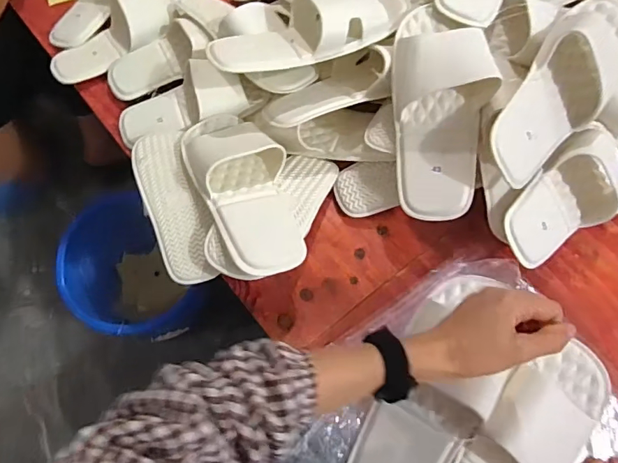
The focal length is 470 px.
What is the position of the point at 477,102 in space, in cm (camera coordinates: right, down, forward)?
(20.3, -15.6, 58.8)

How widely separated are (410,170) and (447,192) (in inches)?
1.99

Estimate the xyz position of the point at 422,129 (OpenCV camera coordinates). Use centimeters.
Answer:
(13.8, -12.5, 58.9)

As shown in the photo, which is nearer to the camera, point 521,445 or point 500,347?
point 500,347

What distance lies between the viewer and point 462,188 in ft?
1.89

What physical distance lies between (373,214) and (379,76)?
0.18 meters

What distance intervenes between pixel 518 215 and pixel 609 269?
0.572 feet

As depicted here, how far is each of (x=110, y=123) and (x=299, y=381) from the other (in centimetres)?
55.2

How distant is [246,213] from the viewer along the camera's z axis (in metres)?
0.57

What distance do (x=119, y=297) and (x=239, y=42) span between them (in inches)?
25.27

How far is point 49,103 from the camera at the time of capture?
42.48 inches

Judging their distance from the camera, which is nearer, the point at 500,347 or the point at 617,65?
the point at 500,347

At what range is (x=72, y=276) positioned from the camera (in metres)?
0.89

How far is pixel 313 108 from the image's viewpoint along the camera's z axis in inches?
24.46

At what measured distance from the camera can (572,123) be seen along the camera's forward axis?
0.59 metres

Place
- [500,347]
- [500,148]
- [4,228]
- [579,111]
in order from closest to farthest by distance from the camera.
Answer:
1. [500,347]
2. [500,148]
3. [579,111]
4. [4,228]

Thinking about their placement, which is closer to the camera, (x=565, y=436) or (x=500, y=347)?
(x=500, y=347)

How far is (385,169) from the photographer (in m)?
0.63

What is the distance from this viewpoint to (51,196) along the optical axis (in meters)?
1.15

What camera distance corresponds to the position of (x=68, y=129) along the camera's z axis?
1.13 m

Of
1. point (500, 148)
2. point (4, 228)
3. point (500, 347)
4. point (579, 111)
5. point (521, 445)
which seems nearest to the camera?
point (500, 347)

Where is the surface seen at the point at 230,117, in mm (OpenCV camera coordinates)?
(-114, -165, 676)

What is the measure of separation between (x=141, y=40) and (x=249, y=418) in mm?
647
